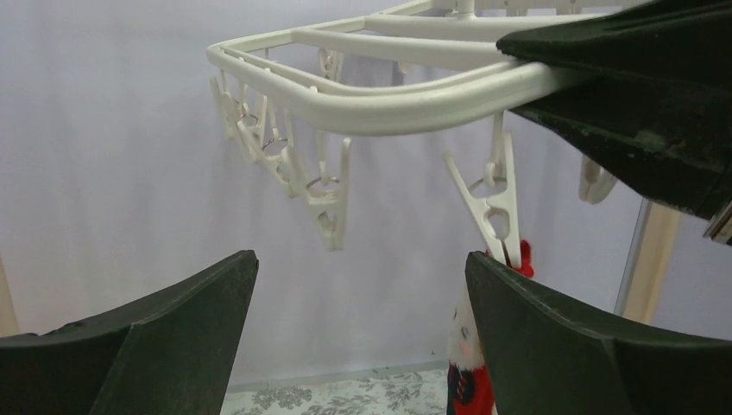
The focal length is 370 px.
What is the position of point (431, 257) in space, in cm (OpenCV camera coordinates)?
(9.5, 6.9, 56.0)

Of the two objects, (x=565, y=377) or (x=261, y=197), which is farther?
(x=261, y=197)

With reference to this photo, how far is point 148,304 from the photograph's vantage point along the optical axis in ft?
0.295

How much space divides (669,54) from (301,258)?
1.503 feet

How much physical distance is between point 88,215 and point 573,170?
0.670 metres

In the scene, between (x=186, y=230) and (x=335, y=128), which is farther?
(x=186, y=230)

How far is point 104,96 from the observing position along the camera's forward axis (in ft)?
1.330

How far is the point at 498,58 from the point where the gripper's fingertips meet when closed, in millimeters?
106

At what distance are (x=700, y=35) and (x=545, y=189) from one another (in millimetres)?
503

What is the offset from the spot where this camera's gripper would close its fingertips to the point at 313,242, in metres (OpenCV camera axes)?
(-0.072, 0.024, 0.363)

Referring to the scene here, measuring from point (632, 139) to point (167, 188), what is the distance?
0.464 meters

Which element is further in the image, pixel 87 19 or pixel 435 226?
pixel 435 226

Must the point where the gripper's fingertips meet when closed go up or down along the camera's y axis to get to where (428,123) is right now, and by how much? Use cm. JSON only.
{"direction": "up", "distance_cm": 4.8}

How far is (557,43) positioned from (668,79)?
0.035m

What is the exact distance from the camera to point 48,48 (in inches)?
15.08

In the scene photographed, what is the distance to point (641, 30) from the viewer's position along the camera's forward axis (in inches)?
4.36

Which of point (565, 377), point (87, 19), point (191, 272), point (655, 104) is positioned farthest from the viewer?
point (191, 272)

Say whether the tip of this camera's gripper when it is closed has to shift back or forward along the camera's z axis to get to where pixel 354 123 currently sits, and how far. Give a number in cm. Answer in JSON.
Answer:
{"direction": "back", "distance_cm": 2.1}

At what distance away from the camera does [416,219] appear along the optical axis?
53.8 cm

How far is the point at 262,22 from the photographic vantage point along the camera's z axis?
424 millimetres

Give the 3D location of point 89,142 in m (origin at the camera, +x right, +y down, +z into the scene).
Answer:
(-0.315, -0.078, 0.414)

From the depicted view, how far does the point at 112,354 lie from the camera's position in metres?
0.065

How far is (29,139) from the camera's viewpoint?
0.401m

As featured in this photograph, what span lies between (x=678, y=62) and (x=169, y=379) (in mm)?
162

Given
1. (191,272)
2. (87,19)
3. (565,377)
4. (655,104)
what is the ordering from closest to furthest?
(565,377) → (655,104) → (87,19) → (191,272)

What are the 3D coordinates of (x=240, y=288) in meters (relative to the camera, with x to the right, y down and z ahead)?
(-0.045, 0.027, 0.131)

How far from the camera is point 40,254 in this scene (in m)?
0.436
